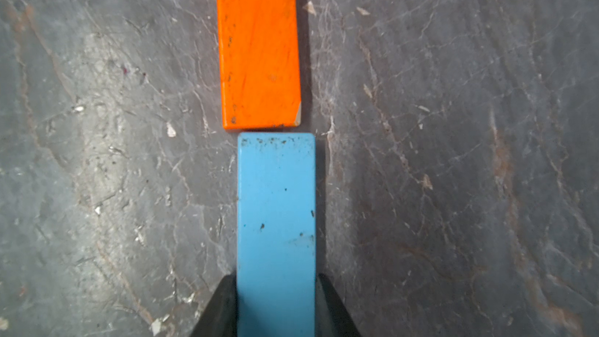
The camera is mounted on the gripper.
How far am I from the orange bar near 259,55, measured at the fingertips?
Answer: 8.5 cm
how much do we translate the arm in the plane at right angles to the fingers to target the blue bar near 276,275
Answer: Left 0.1 cm, then up 1.3 cm
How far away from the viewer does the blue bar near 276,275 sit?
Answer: 8.8 cm
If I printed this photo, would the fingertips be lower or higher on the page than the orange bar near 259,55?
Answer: Lower
